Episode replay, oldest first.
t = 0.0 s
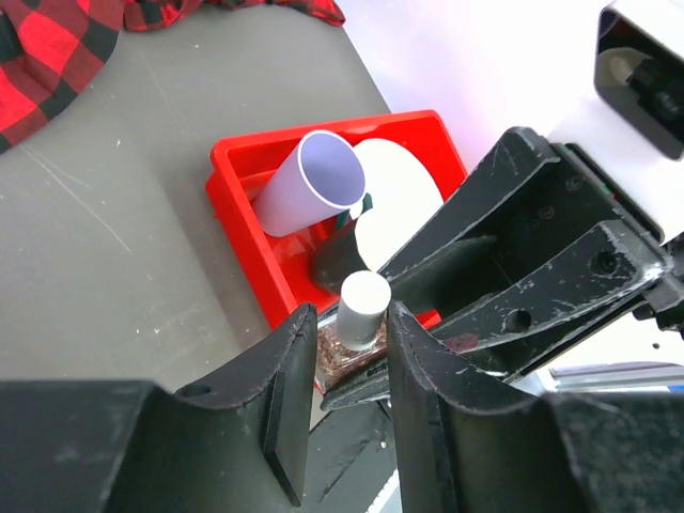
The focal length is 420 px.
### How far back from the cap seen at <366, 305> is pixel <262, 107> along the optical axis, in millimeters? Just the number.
437

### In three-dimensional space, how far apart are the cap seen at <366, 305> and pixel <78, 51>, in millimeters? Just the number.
411

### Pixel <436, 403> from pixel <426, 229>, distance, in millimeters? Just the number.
110

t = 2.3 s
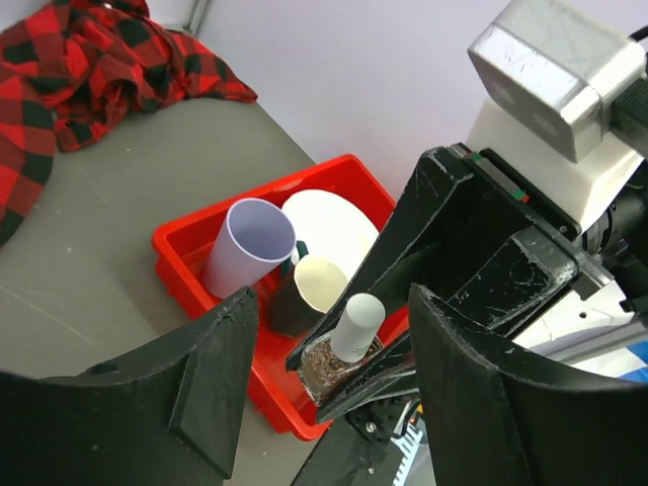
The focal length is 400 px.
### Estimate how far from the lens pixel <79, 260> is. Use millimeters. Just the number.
455

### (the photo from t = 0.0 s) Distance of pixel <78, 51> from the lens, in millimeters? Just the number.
381

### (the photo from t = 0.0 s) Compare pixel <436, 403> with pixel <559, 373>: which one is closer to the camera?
pixel <436, 403>

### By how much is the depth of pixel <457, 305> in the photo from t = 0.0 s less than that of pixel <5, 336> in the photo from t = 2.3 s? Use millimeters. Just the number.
176

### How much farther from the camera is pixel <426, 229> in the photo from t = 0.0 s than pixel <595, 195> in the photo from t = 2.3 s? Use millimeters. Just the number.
36

